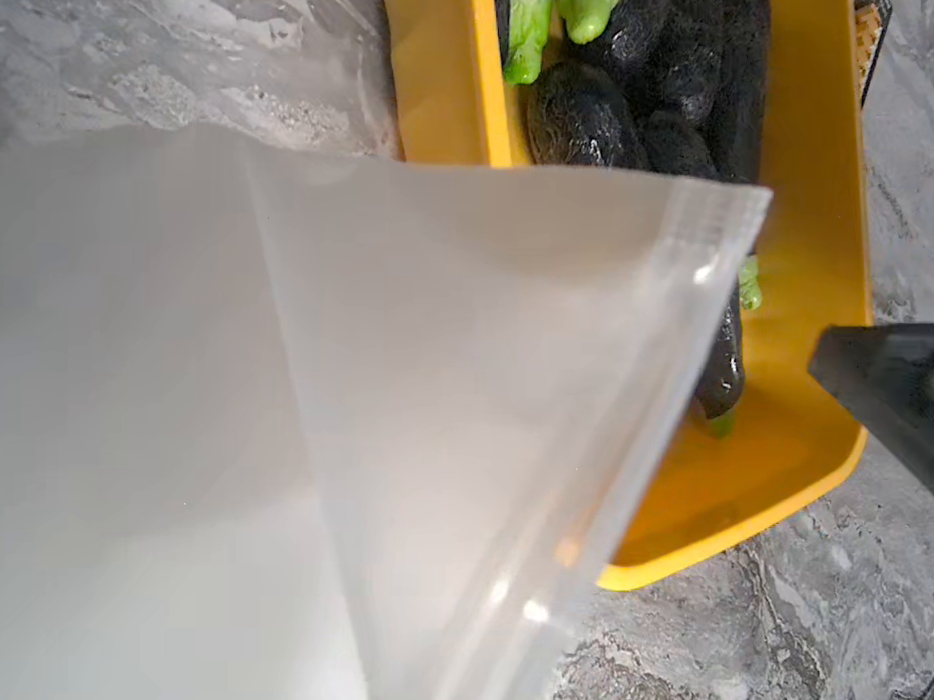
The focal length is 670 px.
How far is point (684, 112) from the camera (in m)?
0.306
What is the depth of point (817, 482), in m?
0.306
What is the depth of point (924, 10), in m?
0.576
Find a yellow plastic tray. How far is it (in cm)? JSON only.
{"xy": [444, 127], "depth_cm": 21.4}
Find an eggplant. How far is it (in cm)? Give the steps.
Location: (584, 131)
Opposite edges: (526, 110), (631, 116)
Span in pixels = √((631 − 526)² + (116 − 110)²) = 105 px
True span ≈ 4.1 cm
Distance from the camera = focal length × true span / span in pixels = 670 × 4.1 / 105 = 26.2 cm
